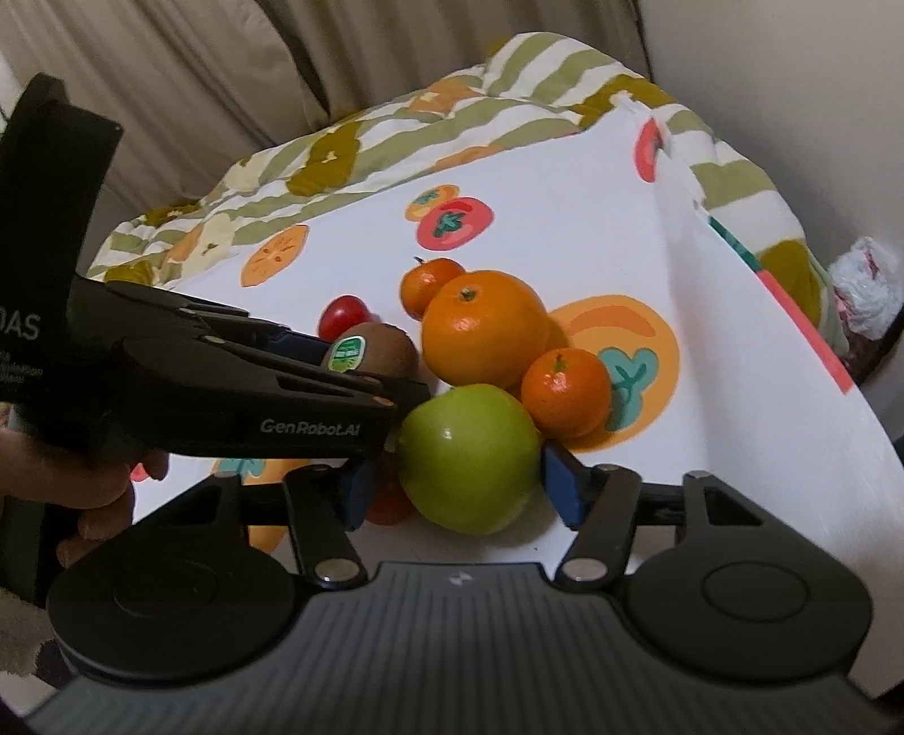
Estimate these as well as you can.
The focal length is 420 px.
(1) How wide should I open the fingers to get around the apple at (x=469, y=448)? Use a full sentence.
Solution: From the image, the width of the apple at (x=469, y=448) is estimated at 45 mm.
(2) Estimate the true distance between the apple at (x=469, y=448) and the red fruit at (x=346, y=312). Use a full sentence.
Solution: The vector from the apple at (x=469, y=448) to the red fruit at (x=346, y=312) has a length of 148 mm.
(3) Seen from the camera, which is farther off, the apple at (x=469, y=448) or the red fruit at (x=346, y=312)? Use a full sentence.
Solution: Between the apple at (x=469, y=448) and the red fruit at (x=346, y=312), the greater distance from the camera belongs to the red fruit.
